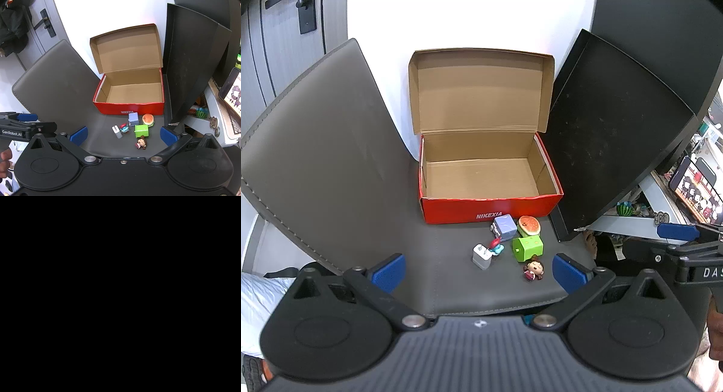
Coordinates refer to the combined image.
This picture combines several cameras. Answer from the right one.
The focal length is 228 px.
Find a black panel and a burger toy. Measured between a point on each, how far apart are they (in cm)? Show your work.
Black panel: pixel (602, 135), depth ≈ 48.6 cm
Burger toy: pixel (529, 226), depth ≈ 60.2 cm
Offset across the image ≈ 28.6 cm
Depth offset = 60.2 - 48.6 = 11.6 cm
Total distance = √(offset across the image² + depth offset²) = √(28.6² + 11.6²) = 30.9 cm
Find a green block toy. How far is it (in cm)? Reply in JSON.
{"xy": [526, 247], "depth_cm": 53.1}
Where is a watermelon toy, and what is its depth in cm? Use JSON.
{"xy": [624, 209], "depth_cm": 47.5}
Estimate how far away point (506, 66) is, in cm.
51.2
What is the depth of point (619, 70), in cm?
38.4
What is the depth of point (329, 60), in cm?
24.5
